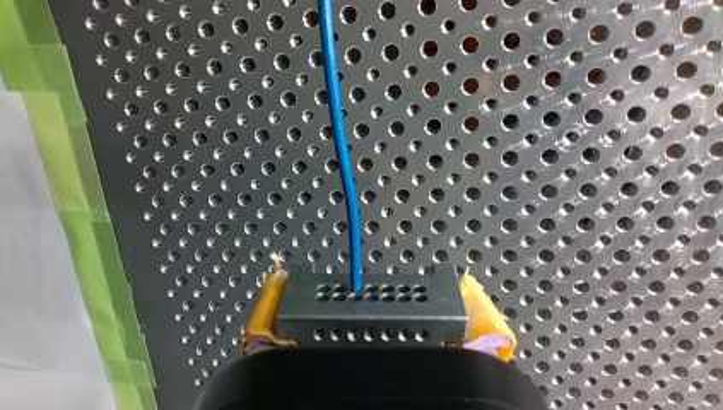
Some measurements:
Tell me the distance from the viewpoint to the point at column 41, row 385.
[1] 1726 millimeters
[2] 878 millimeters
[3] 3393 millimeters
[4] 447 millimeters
4
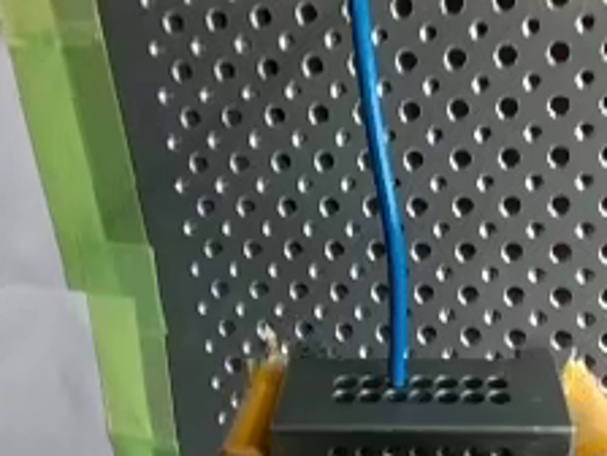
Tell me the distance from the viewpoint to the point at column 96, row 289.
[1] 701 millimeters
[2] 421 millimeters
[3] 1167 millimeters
2
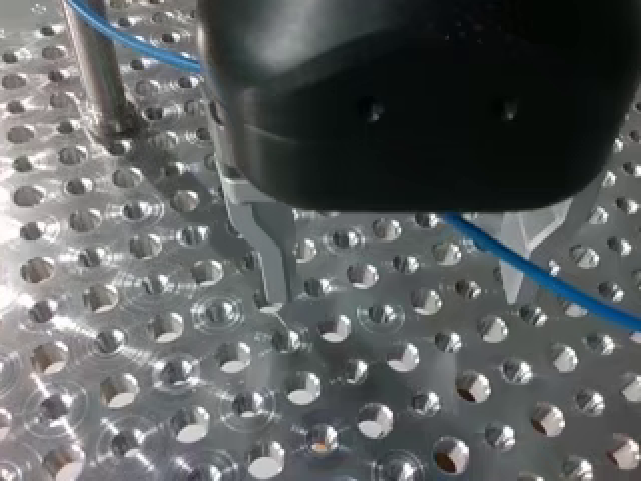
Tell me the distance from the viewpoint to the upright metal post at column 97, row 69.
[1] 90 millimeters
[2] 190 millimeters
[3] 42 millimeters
2
